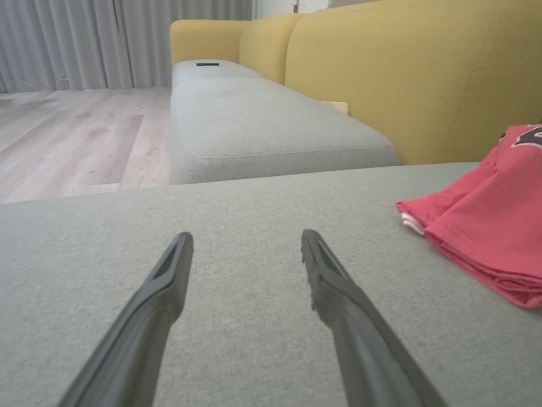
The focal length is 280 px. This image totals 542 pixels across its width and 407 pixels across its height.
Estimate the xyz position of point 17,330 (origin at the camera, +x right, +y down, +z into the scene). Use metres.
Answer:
(-0.178, 0.090, 0.169)

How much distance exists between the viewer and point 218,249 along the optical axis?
0.254m

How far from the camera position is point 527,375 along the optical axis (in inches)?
7.01

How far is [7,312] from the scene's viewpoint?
0.179m

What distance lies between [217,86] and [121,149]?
2.407ft

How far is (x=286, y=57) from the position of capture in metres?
1.539

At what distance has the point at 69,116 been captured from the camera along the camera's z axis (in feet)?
6.699

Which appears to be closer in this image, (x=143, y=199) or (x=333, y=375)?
(x=333, y=375)

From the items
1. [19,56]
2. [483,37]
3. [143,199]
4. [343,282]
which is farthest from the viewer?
[19,56]

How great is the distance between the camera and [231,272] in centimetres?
22.9

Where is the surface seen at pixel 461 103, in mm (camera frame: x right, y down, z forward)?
(419, -220, 642)

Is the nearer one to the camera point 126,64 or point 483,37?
point 483,37

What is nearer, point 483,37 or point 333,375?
point 333,375

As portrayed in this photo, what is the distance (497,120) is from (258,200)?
0.646 metres

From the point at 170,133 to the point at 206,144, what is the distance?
1315mm

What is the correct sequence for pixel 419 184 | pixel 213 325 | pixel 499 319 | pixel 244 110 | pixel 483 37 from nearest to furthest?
pixel 213 325 < pixel 499 319 < pixel 419 184 < pixel 483 37 < pixel 244 110

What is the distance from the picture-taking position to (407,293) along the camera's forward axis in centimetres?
22.5

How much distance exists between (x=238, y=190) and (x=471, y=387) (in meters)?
0.297

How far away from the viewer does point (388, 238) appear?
0.284m

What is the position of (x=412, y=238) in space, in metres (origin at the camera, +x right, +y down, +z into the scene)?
(0.140, 0.035, 0.285)

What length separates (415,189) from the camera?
392 mm

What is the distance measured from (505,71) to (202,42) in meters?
2.478

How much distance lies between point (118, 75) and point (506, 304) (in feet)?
12.626
